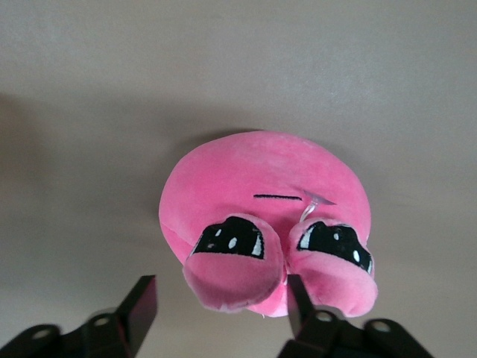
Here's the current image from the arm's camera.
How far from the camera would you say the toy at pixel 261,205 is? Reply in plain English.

In camera coordinates, the toy at pixel 261,205 has a depth of 8.0 inches.

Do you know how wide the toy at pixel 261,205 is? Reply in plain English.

Edge to edge, the toy at pixel 261,205 spans 7.0 inches.

